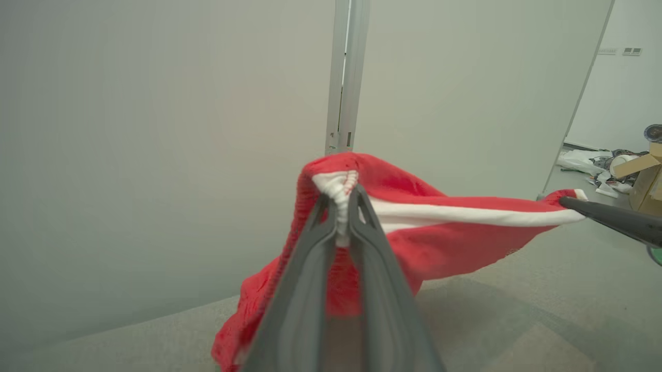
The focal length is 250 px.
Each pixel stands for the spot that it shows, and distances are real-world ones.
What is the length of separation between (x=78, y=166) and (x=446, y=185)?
36.41 inches

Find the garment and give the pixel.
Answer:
(439, 248)

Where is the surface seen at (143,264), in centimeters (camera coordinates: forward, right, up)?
(49.8, -38.0, -17.4)

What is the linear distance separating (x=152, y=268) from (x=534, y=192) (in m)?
1.506

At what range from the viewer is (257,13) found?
1.425ft

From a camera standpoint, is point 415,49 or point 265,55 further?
point 415,49

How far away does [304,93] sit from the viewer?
1.725ft

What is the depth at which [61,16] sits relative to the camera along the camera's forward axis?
323mm

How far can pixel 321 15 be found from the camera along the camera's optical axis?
0.485m

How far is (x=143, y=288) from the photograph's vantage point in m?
0.514

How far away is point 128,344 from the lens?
0.239 m

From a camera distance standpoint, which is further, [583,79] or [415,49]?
[583,79]

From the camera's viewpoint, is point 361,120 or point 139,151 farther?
point 361,120

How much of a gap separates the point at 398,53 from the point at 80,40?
58.5 cm

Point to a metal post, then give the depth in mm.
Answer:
(349, 78), 564 mm

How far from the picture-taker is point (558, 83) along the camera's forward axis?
0.951 metres

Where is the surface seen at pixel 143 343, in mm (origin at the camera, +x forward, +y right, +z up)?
(242, -188, -166)

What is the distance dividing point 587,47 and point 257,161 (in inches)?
52.69

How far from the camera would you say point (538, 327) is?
28.8cm
